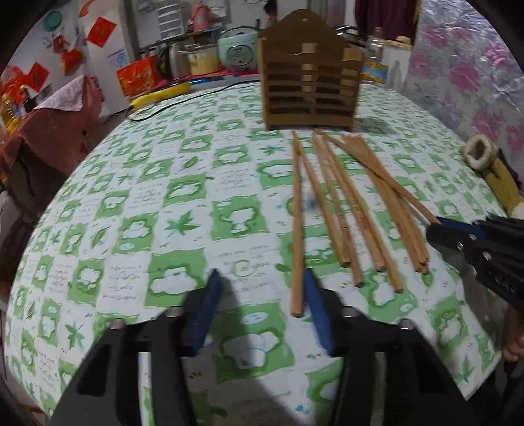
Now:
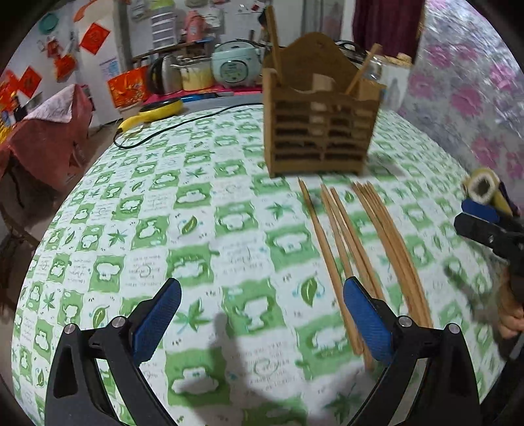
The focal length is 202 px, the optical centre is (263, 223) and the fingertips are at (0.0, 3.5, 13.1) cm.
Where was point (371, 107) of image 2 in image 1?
[354, 67]
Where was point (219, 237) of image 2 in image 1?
[216, 168]
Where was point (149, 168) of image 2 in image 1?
[159, 131]
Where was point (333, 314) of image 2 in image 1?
[317, 225]
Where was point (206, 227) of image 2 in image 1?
[205, 162]
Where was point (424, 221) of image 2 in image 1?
[416, 168]
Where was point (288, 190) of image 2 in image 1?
[281, 138]
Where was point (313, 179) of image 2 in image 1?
[306, 130]
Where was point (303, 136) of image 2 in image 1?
[293, 92]
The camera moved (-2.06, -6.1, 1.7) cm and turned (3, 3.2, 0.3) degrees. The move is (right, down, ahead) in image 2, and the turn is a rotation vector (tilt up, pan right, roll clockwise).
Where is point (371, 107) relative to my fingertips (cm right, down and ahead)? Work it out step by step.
Match in image 1: (354, 67)
Lens distortion: too large to triangulate
Depth by eye ≈ 20.3 cm
Right of the camera ≈ 14.1 cm
Down from the camera ≈ -15.0 cm
From the fingertips = (right, down, depth) − fingertips = (14.1, -15.0, 20.3) − (0.0, 3.5, 13.1) = (14.1, -18.5, 7.2) cm
Would closing now pinch that exact spot? no
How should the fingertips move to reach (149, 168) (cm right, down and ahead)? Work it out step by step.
Match in image 1: (159, 131)
Lens distortion: too large to triangulate
Depth by eye ≈ 28.1 cm
Right of the camera ≈ -18.3 cm
Down from the camera ≈ -8.8 cm
From the fingertips = (right, down, depth) − fingertips = (-18.3, -8.8, 28.1) − (0.0, 3.5, 13.1) = (-18.3, -12.3, 15.0) cm
Would closing now pinch that exact spot? no
